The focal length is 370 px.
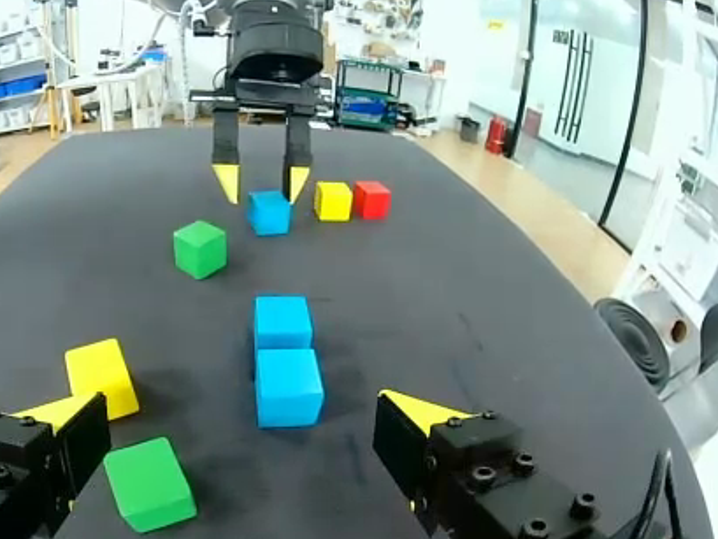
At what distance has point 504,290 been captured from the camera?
33.2 centimetres

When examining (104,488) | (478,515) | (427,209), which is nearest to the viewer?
(478,515)

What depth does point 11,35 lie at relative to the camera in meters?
2.095

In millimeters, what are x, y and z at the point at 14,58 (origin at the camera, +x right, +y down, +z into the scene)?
(-3601, -2478, 2265)

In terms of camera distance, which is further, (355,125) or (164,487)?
(355,125)

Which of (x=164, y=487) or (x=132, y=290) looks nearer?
(x=164, y=487)

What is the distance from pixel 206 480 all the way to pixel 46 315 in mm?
167

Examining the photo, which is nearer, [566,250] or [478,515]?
[478,515]

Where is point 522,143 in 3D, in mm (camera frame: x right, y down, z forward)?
(2168, -1533, 4220)

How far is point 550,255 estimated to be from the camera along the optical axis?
7.475 ft

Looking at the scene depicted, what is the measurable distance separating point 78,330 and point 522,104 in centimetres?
489.1

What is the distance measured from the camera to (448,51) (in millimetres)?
4273

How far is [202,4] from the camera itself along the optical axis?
0.904 feet

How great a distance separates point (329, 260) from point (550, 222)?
9.812 ft

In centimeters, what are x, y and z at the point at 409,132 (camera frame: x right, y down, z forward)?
(66.6, -158.6, 417.3)

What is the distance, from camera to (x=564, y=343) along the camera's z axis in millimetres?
286

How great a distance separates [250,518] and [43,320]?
192 millimetres

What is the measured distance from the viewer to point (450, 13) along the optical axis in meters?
3.979

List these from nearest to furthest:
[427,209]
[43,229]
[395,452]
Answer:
[395,452]
[43,229]
[427,209]

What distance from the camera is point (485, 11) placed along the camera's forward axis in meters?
4.010

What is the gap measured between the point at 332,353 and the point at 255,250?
12.6cm

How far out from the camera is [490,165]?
371.9cm

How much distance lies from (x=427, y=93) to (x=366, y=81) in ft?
2.881
